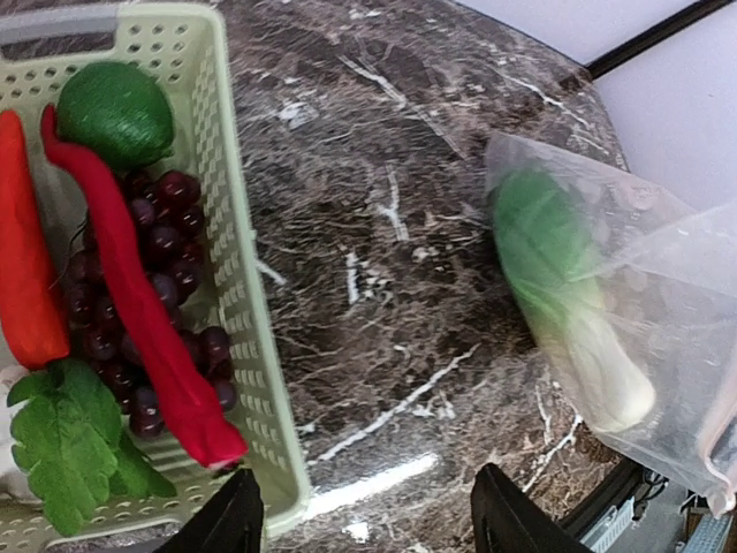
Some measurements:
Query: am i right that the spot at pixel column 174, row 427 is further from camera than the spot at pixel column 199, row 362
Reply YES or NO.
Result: NO.
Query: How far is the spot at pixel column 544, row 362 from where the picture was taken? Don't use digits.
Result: Thirty-nine centimetres.
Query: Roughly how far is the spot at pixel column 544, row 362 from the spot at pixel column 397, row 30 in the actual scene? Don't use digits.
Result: Forty centimetres.
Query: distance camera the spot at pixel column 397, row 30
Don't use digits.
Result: Thirty-nine centimetres.
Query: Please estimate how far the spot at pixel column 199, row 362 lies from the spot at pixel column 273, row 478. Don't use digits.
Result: Seven centimetres.
